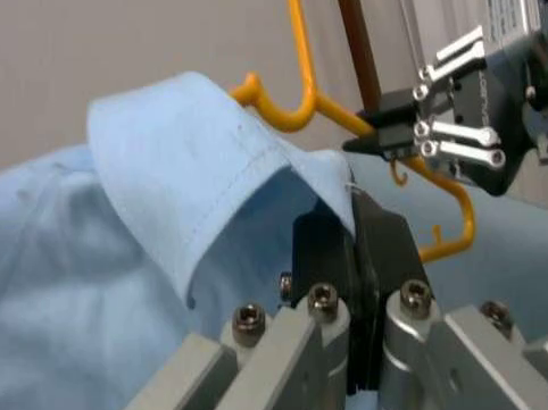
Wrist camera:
Estimate how far from the lens pixel (196,1) is. 74.6 centimetres.
Estimate how far from the lens pixel (162,49) is. 70.8 centimetres.
Estimate how far from the lens pixel (218,168) is. 12.7 centimetres.
Estimate how far from the lens pixel (169,223) is. 12.7 centimetres.
Estimate how far from the lens pixel (317,291) is. 9.7 centimetres.
Estimate how far from the lens pixel (215,31) is. 76.8 centimetres.
Has pixel (287,341) got more than 6.1 centimetres of space between it and the camera? Yes.
distance pixel (169,223) and pixel (196,1) 70.0 centimetres.
